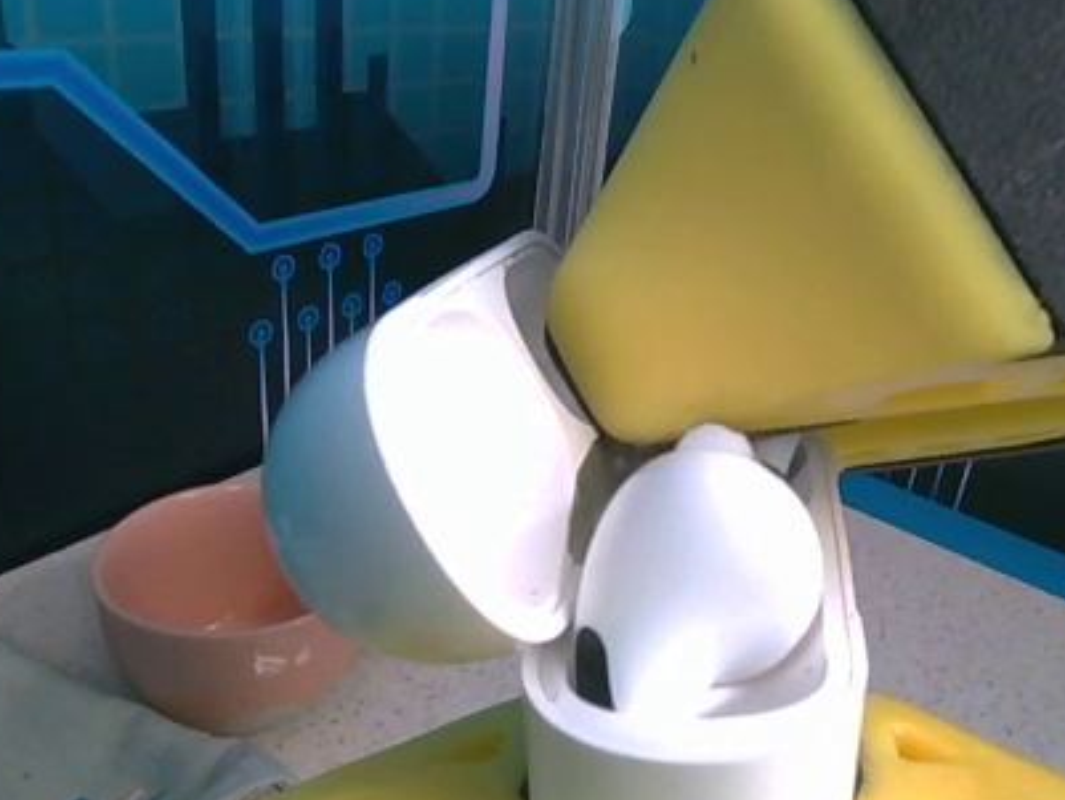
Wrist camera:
Which side of the white earbud at (702, 567) would you tap to send it toward the middle of the picture, right or left?
right
If the pink bowl at (213, 636) were shoved to the left across the picture, would it head toward the middle or the edge?
the edge
